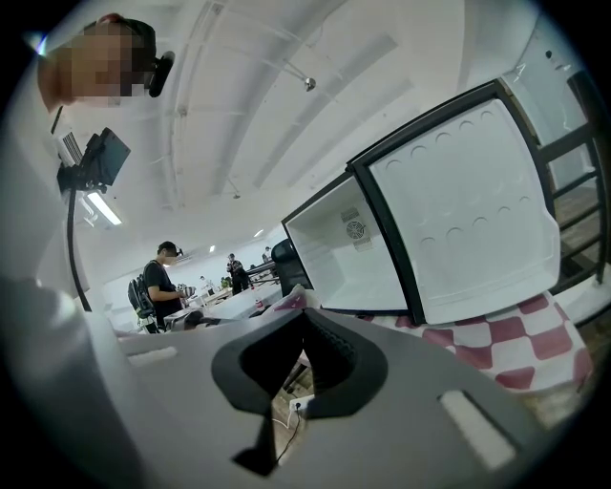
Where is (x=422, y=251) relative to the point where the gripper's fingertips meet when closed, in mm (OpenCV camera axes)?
(278, -26, 174)

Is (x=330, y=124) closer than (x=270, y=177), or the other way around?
(x=330, y=124)

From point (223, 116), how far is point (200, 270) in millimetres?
4723

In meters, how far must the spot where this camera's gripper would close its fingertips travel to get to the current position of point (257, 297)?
1.48

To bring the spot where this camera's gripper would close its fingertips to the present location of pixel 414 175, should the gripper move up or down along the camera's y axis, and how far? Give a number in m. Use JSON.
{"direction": "up", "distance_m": 0.194}

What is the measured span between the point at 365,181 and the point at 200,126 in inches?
129.16

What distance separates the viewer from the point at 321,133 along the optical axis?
11.018ft

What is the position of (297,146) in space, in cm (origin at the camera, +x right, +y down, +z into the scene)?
(-22.6, -262.0, 362.3)

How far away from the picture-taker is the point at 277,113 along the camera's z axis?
7.932 ft

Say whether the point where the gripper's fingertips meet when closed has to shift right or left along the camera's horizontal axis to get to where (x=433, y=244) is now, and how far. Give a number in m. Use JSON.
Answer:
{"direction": "right", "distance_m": 0.296}

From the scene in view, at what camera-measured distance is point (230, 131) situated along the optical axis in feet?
7.78

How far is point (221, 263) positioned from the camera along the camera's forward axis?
464.3 centimetres

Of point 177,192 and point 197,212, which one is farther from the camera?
point 197,212

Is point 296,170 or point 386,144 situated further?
point 296,170

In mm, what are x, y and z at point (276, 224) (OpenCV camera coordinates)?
(-1052, -552, 5131)

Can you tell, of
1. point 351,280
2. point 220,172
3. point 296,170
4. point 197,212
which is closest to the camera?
point 351,280

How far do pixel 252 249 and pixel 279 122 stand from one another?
13.280 ft

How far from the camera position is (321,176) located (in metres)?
4.98

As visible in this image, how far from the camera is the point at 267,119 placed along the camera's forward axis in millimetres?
2490

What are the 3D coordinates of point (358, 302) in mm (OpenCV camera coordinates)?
(219, 257, 550)

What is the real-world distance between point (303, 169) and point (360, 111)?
2.58 m

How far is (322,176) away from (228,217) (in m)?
3.56

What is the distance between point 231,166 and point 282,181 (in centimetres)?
212.8

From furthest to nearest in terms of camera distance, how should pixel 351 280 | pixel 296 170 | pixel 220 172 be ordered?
pixel 296 170 → pixel 220 172 → pixel 351 280

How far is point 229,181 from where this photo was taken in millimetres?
3694

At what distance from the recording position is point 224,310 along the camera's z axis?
4.653 ft

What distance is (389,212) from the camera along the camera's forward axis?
0.998 feet
